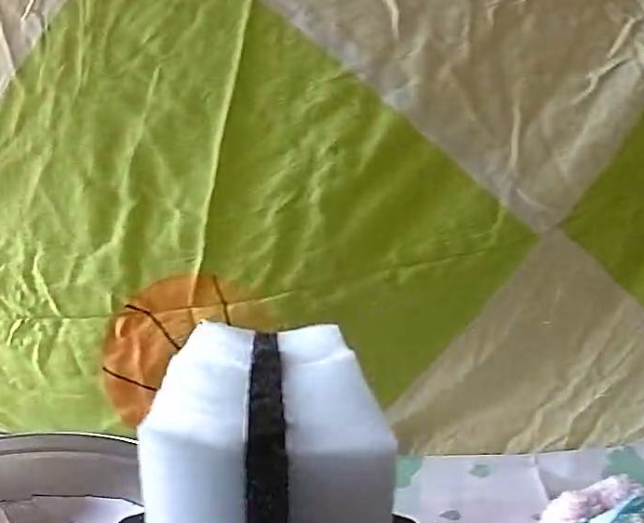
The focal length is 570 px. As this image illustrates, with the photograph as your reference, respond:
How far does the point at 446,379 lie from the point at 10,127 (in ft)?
1.230

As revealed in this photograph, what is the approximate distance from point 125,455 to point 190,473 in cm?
30.6

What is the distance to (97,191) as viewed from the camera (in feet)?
1.234

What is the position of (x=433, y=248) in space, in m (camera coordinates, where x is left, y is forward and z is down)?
(-0.073, 0.371, -0.009)

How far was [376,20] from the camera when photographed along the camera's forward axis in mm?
343

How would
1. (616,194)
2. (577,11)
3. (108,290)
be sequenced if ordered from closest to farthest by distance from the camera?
1. (577,11)
2. (616,194)
3. (108,290)

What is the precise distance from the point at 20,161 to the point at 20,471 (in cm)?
22.5

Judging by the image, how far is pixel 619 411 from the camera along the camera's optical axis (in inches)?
15.74

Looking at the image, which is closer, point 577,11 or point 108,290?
point 577,11

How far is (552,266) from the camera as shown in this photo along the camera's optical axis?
1.240ft

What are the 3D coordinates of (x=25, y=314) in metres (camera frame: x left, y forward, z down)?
(0.230, 0.402, 0.037)

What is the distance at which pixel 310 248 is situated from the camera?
373mm

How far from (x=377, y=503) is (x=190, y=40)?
0.355 m

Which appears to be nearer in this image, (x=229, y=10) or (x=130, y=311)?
(x=229, y=10)

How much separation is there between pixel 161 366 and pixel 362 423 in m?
0.362

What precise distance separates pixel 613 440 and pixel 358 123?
0.314 m

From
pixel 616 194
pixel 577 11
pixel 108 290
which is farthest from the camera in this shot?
pixel 108 290

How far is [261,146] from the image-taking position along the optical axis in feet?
1.189

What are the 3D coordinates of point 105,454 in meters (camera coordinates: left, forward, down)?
(0.138, 0.332, 0.123)

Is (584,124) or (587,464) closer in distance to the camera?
(584,124)

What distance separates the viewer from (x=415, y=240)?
1.214 ft

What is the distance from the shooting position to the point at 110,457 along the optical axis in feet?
1.088

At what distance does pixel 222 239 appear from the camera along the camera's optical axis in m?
0.376
